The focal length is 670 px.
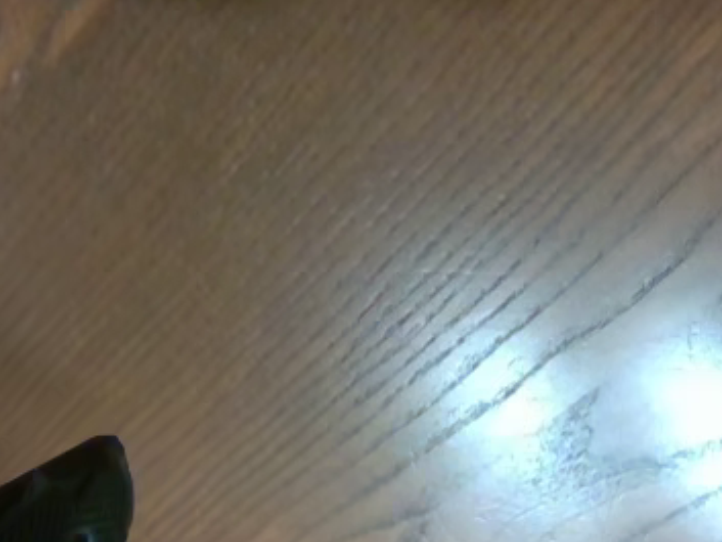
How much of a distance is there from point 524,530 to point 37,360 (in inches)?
6.73

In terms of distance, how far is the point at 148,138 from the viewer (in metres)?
0.199

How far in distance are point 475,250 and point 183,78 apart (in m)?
0.095

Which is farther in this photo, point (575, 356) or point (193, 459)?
point (193, 459)

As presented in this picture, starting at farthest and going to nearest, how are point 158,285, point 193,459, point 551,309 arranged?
point 193,459, point 158,285, point 551,309

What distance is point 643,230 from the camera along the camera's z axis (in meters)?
0.181

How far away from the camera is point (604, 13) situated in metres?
0.163

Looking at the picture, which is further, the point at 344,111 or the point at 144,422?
the point at 144,422

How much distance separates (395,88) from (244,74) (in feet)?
0.139

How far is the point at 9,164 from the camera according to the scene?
210 millimetres

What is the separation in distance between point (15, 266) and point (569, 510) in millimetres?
195

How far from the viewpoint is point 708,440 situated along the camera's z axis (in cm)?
20.0

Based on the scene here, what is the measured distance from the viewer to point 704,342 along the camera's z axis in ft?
0.620

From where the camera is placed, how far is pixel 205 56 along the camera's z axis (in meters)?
0.188

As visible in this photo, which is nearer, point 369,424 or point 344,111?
point 344,111

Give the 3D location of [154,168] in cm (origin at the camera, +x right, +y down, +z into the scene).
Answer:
(-5.9, -3.0, 20.2)

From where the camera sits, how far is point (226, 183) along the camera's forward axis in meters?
0.200

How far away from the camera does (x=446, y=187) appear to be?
187 mm

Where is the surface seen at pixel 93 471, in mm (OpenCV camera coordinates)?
(-35, 26, 94)

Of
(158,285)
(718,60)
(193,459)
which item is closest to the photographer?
(718,60)

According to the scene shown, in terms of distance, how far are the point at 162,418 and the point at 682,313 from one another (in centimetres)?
17.0

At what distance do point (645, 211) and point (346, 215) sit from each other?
0.086 meters

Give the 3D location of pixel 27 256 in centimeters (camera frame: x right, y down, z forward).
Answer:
(-10.2, -0.5, 22.0)
